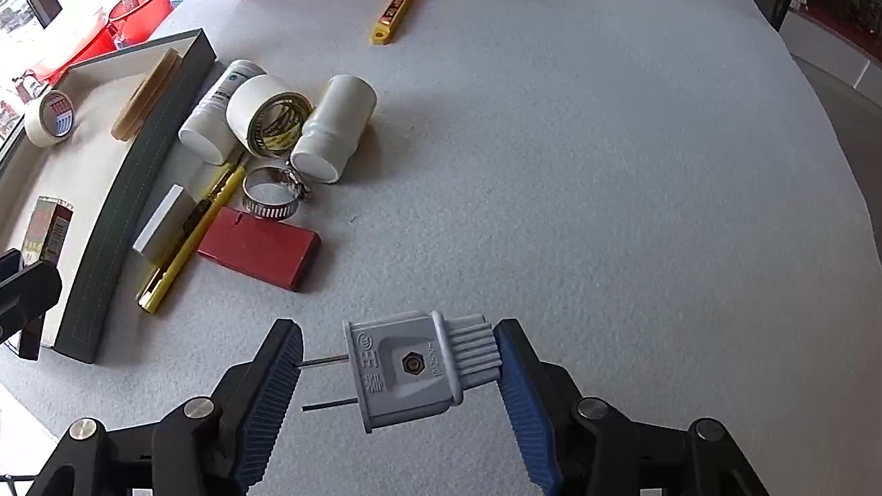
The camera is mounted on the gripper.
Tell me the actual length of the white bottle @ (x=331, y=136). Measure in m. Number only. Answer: 0.067
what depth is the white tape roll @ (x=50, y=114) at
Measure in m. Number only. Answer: 0.301
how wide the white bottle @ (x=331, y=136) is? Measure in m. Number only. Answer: 0.031
